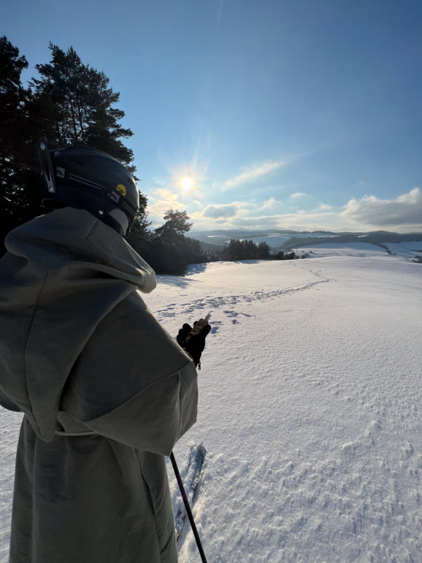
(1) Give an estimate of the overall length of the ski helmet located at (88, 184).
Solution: Lengthwise, the ski helmet located at (88, 184) comes in at around 32.9 cm.
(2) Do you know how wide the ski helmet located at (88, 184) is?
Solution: The span of the ski helmet located at (88, 184) from edge to edge is 18.2 cm.
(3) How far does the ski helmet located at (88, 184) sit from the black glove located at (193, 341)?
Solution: The distance separating the black glove located at (193, 341) and the ski helmet located at (88, 184) is roughly 56.6 cm.
